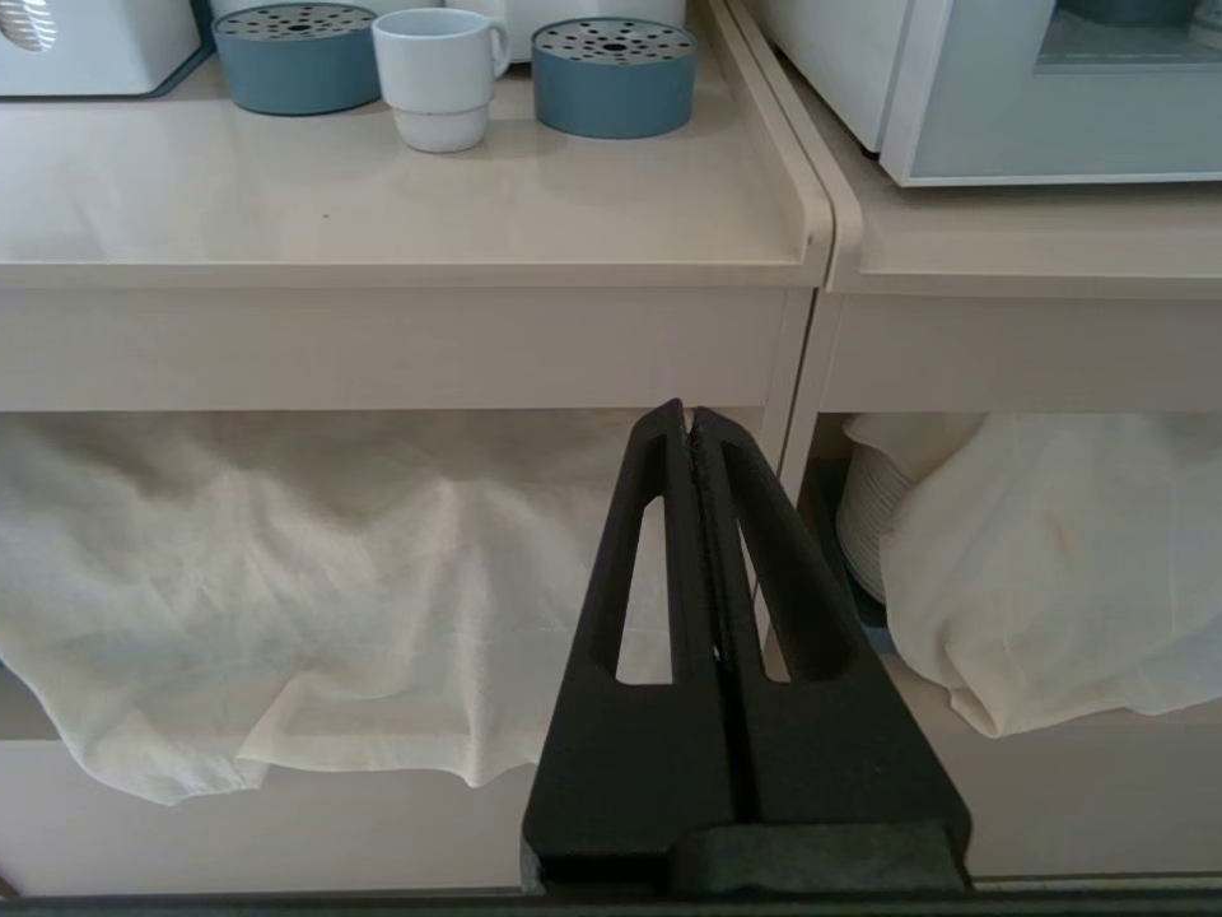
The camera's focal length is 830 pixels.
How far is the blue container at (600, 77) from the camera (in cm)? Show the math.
True span ≈ 11.0 cm
Endpoints: (533, 77), (694, 77)
Span in the image = 694 - 533 = 161 px
Depth = focal length × true span / span in the image = 830 × 11.0 / 161 = 56.7 cm
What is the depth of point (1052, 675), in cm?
78.9
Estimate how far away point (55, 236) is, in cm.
45.4
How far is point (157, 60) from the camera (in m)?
0.619
